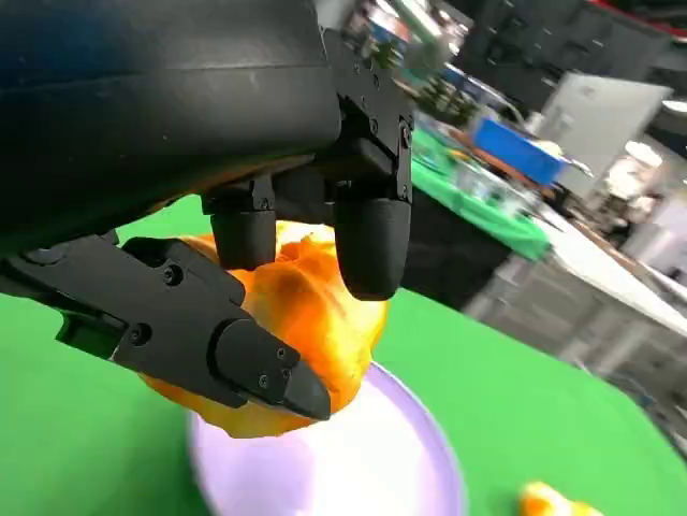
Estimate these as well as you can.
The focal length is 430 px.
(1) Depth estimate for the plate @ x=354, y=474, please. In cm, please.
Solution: 29.1 centimeters
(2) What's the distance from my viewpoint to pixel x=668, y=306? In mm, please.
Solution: 1336 millimeters
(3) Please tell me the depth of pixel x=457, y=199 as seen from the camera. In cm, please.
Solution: 99.3 centimeters
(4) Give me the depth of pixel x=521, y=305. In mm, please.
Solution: 1210 millimeters
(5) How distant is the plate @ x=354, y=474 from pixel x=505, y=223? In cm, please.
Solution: 85.0 centimeters
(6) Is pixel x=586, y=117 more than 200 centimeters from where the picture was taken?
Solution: nope
